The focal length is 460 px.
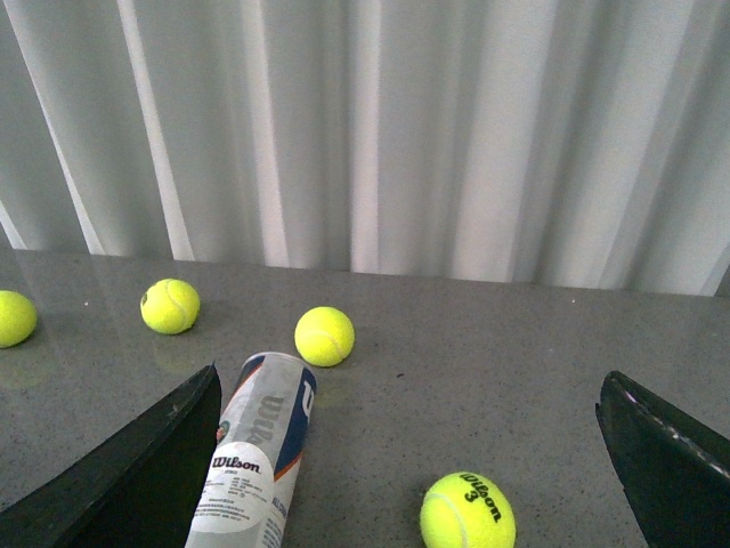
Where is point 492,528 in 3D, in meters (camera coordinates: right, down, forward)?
(0.084, 0.165, 0.299)

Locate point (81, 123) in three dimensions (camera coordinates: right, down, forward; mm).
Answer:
(-399, -219, 632)

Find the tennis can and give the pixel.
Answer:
(260, 448)

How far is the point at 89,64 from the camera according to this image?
0.608 meters

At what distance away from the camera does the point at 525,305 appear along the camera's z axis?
0.646 metres

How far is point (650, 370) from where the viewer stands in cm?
53.1

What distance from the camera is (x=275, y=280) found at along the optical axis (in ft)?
2.265

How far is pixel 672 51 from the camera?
516 mm

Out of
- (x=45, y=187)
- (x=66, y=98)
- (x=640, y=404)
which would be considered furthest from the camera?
(x=45, y=187)

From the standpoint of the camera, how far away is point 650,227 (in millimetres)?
665

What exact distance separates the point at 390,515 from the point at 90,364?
0.381 metres

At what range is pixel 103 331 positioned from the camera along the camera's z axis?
57.4cm

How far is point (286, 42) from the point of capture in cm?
55.5

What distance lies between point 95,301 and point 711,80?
2.797ft

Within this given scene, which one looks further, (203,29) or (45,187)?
(45,187)

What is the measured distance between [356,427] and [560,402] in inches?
8.67

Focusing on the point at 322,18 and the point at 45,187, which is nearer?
the point at 322,18

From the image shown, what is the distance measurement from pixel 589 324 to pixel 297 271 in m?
0.429
